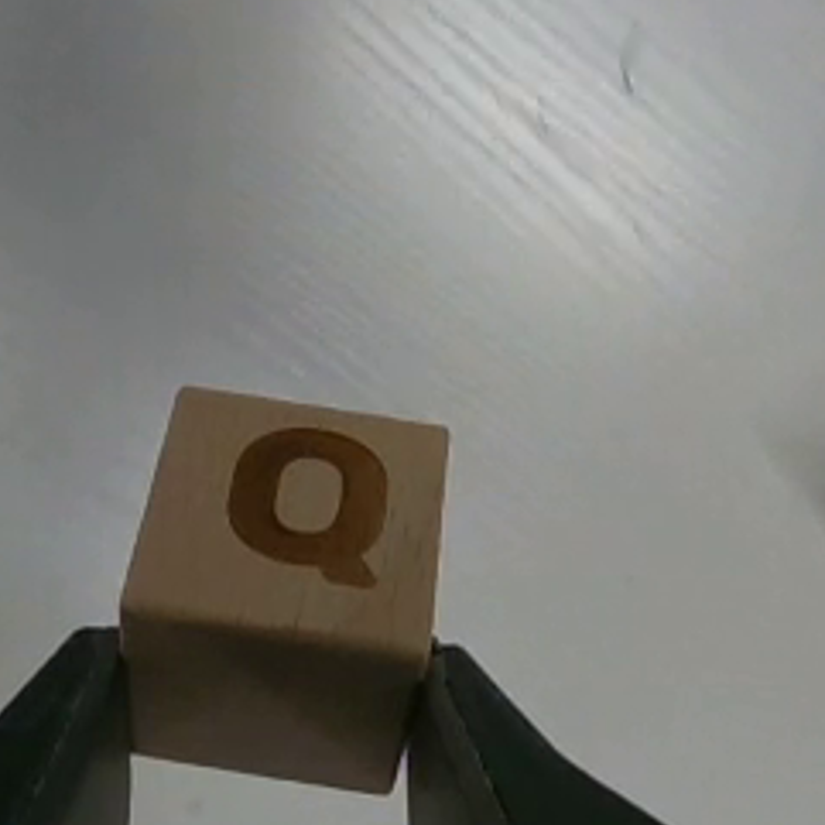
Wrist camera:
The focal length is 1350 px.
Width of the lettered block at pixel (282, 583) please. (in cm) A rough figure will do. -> 3cm.
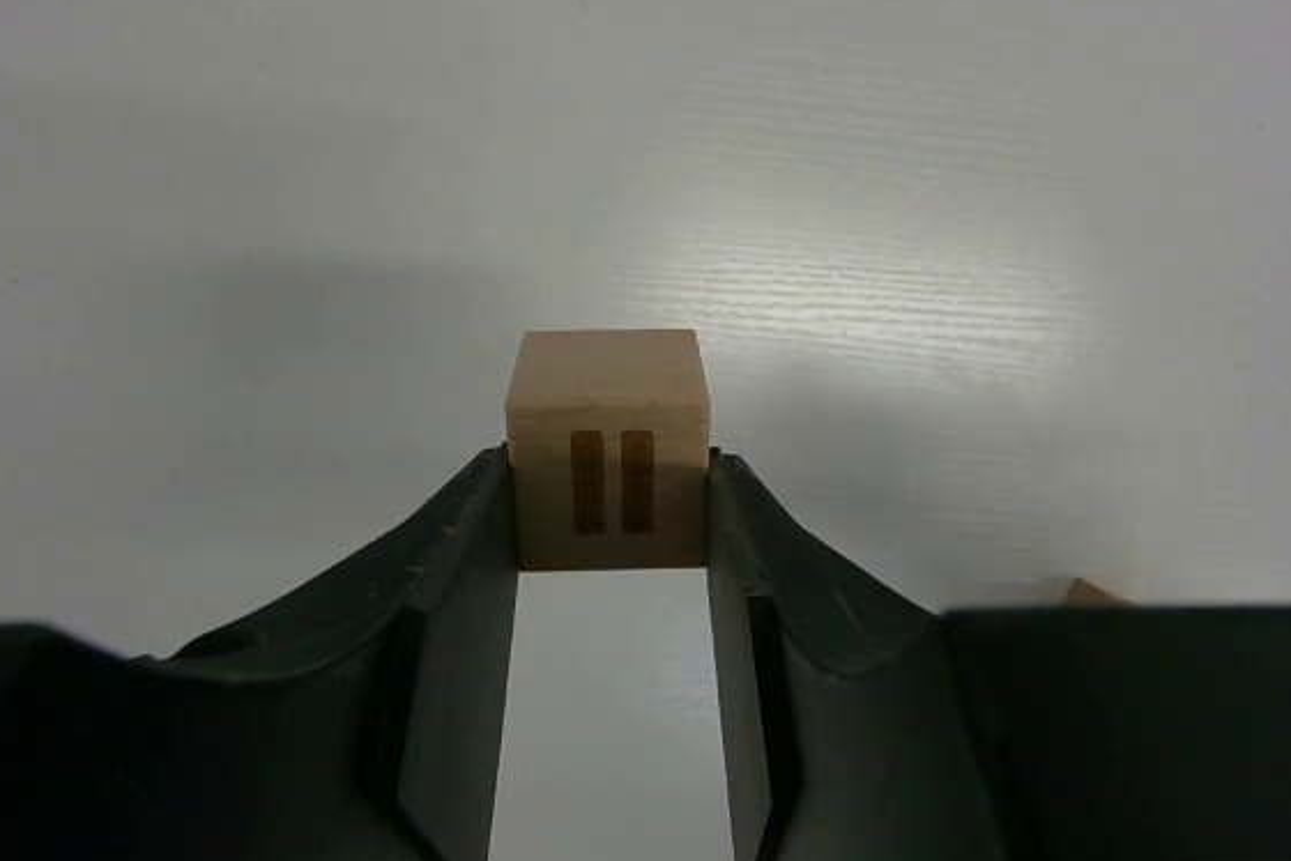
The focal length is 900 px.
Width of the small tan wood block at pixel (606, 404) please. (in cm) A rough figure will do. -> 3cm.
